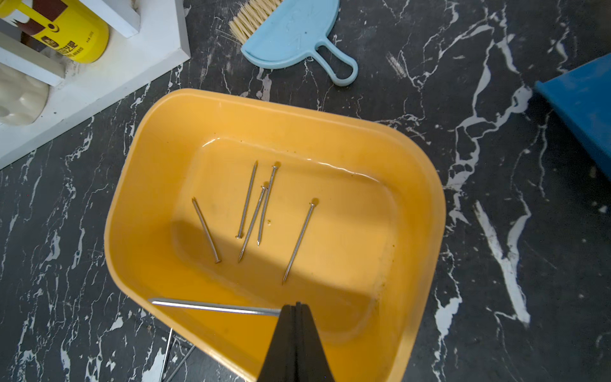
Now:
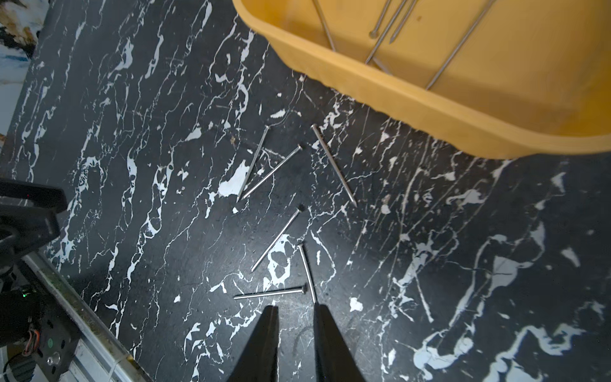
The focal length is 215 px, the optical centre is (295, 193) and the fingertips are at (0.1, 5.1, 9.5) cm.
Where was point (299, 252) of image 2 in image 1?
out of view
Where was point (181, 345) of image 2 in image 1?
out of view
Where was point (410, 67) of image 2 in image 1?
[268, 265]
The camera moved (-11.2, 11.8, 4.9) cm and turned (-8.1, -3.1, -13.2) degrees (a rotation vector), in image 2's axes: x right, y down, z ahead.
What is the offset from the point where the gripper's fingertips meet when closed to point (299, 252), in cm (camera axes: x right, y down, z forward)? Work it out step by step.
In image 1: out of view, so can't triangulate
Depth by eye ≈ 18.8 cm
Right of the camera ≈ 0.3 cm
Down from the camera ≈ 4.9 cm
Offset = (right, down, depth) − fingertips = (0.3, 4.9, 18.8) − (0.1, 5.1, 9.5) = (0.2, -0.2, 9.3) cm
Would the fingertips close on that exact spot? no
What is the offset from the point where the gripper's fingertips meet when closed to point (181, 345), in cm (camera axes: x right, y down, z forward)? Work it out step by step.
In image 1: out of view, so can't triangulate
Depth by eye ≈ 22.1 cm
Right of the camera ≈ -11.8 cm
Down from the camera ≈ 14.7 cm
Offset = (right, down, depth) − fingertips = (-11.8, 14.7, 22.1) − (0.1, 5.1, 9.5) = (-11.9, 9.6, 12.6) cm
Would the fingertips close on that exact spot? no
